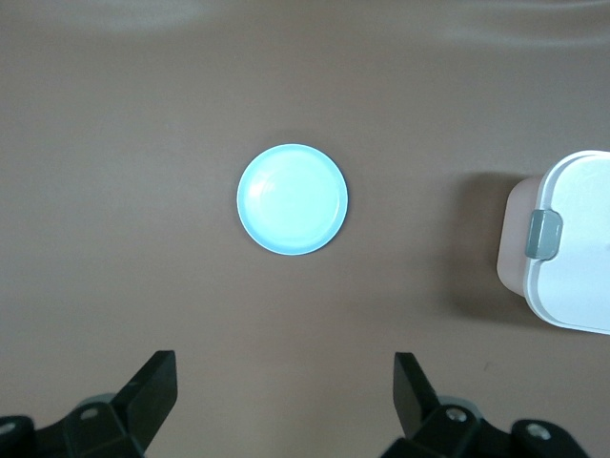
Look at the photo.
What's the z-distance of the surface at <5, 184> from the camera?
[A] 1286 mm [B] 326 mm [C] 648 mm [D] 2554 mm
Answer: [C] 648 mm
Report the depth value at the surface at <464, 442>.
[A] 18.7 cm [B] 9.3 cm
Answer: [B] 9.3 cm
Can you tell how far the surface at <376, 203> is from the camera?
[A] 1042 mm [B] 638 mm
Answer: [B] 638 mm
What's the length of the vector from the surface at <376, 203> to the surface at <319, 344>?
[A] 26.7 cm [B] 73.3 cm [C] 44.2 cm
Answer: [A] 26.7 cm
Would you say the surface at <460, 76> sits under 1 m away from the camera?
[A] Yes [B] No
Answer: [A] Yes
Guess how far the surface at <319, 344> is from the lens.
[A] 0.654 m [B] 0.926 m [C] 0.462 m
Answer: [A] 0.654 m
